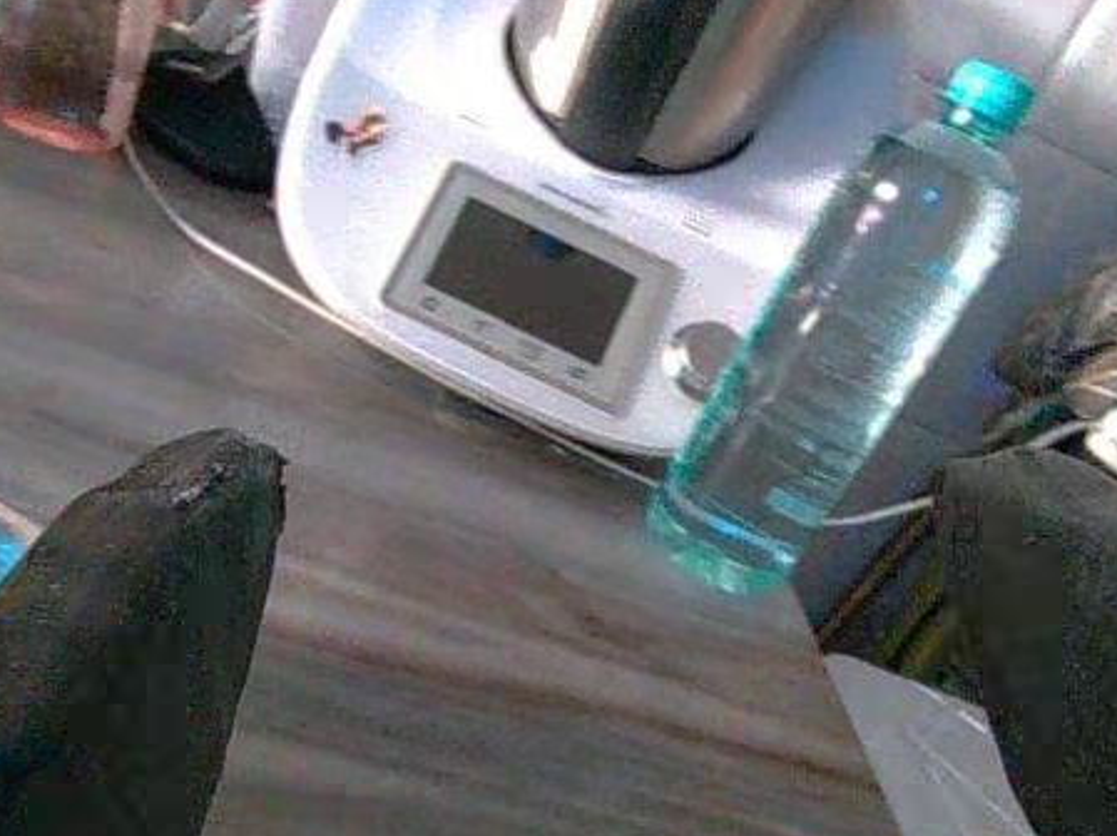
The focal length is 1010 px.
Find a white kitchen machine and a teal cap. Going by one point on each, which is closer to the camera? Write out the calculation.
White kitchen machine: pixel (590, 95), depth ≈ 47.7 cm
Teal cap: pixel (983, 88), depth ≈ 36.6 cm
Compare the depths: 36.6 < 47.7
Answer: teal cap
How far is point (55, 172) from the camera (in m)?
0.51
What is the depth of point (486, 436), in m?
0.46
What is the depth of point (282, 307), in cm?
48.7
